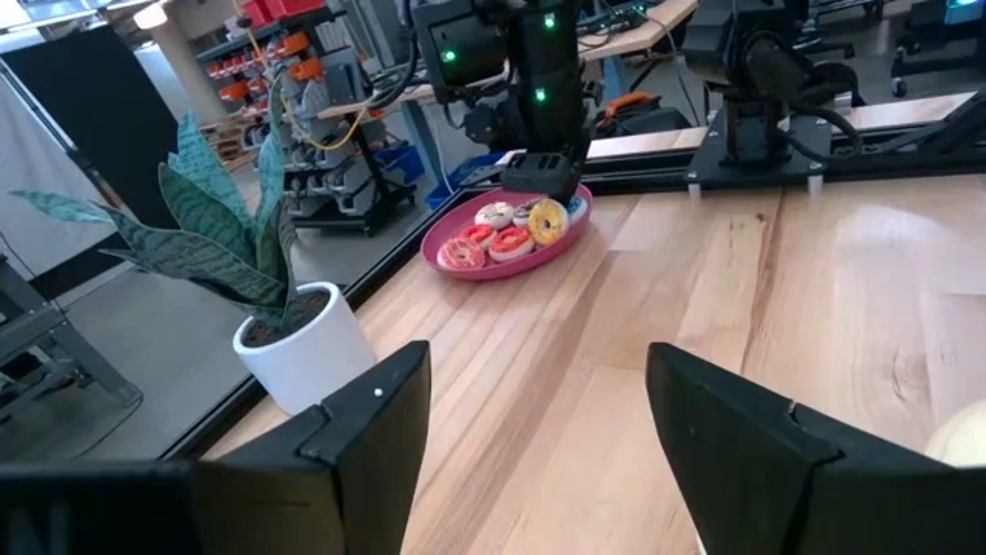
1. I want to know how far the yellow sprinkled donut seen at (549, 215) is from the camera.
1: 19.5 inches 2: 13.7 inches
1
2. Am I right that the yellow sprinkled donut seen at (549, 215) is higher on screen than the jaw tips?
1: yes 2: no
1
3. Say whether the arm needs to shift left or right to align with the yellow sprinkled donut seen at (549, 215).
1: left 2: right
2
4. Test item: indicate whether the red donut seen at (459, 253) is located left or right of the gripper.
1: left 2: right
1
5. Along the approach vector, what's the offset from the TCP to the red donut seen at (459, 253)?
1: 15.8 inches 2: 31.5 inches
1
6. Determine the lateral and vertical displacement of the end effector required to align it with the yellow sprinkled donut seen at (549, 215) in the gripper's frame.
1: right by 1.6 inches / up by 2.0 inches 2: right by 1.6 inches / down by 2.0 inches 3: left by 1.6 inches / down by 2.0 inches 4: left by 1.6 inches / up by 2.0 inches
2
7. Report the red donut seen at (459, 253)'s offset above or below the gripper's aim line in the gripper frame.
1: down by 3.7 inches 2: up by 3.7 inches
1
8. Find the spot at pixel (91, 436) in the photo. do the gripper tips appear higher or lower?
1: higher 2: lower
1
